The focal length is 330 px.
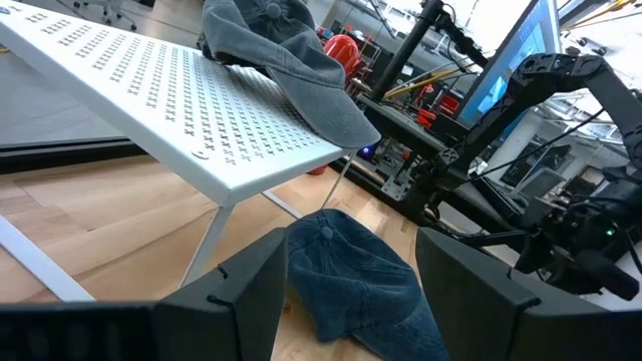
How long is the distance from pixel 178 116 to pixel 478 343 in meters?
0.197

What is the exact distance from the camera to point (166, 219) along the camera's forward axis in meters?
0.362

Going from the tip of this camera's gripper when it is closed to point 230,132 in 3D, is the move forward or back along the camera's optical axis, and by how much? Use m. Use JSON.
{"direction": "forward", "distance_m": 0.113}

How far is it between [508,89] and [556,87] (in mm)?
80

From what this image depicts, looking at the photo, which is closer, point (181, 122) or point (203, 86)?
point (181, 122)

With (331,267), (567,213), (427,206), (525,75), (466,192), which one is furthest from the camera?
(466,192)

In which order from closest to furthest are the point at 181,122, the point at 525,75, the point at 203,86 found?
1. the point at 181,122
2. the point at 203,86
3. the point at 525,75

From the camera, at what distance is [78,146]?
36.4 cm

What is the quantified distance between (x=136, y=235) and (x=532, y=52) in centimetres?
120.5

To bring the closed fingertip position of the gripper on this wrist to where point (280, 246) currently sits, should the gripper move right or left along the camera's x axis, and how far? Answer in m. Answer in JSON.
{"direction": "left", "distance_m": 0.022}

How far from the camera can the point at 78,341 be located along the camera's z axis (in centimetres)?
3.6

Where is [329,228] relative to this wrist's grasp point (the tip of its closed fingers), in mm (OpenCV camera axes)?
(-3, 35, 282)

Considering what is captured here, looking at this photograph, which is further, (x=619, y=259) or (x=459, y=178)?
(x=459, y=178)

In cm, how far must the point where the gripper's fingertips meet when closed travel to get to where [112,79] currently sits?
19.0

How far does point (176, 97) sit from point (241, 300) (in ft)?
0.673

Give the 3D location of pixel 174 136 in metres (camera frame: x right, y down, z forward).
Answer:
(-0.082, -0.026, 0.177)

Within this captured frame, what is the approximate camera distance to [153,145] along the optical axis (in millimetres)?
171

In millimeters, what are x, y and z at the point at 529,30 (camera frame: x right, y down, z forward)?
(603, -449, 943)

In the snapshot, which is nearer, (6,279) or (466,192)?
(6,279)

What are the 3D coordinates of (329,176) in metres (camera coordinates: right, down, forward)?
(0.013, -0.015, 0.754)

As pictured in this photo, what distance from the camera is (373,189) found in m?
0.790

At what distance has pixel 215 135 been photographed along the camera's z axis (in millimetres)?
205

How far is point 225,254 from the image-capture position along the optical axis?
0.363 m

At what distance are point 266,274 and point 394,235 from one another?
58.9 cm

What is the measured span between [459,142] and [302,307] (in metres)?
0.531

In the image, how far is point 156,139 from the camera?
0.559 feet

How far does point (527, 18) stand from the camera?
89.7cm
